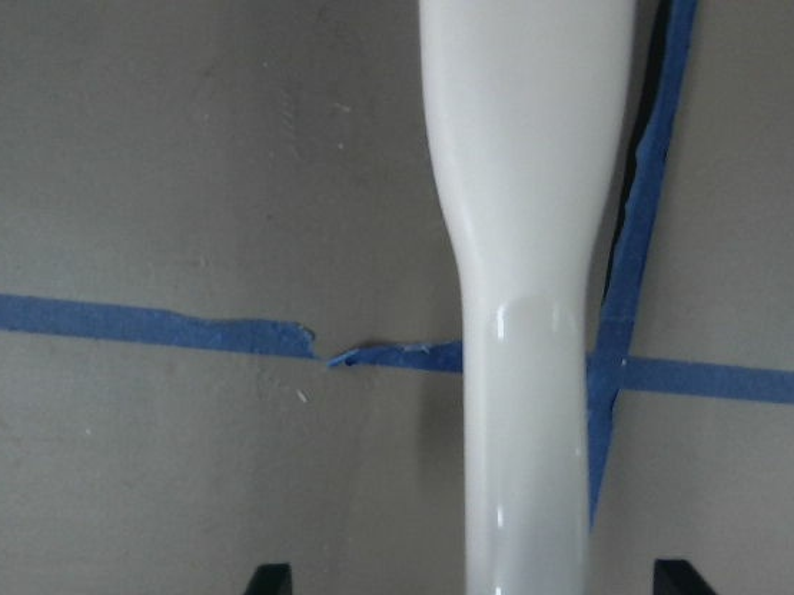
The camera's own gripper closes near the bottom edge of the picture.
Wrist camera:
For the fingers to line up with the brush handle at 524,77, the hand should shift 6mm to the right.
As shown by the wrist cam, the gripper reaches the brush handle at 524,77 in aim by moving up.
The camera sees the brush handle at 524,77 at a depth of 114mm.
